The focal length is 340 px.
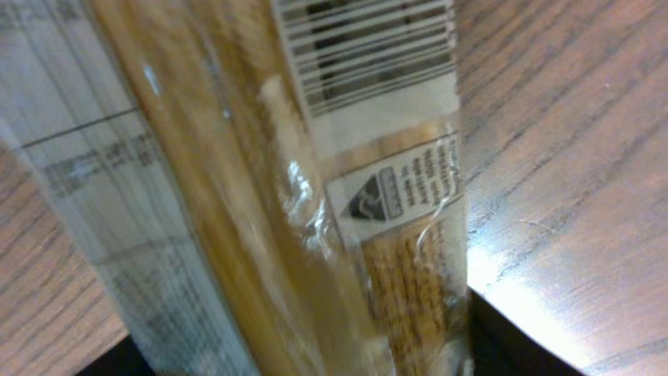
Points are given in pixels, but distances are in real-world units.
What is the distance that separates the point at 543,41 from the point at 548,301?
0.073m

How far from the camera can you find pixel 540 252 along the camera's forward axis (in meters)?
0.092

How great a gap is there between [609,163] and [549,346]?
0.200 feet

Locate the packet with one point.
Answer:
[312, 188]

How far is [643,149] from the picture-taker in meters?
0.080

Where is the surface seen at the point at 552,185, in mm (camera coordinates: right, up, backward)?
(55, 0, -84)

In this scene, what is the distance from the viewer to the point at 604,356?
4.24 inches

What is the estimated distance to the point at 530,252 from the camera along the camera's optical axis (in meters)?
0.092

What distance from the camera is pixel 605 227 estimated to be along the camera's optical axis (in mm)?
89

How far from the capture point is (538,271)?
0.310 ft

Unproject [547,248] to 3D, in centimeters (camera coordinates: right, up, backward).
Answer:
(5.9, -1.7, -9.1)

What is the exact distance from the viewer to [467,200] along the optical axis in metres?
0.085

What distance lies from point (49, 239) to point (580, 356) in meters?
0.162

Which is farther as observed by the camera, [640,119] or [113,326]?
[113,326]

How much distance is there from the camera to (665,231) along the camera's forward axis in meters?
0.089

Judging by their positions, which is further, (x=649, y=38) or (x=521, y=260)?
(x=521, y=260)
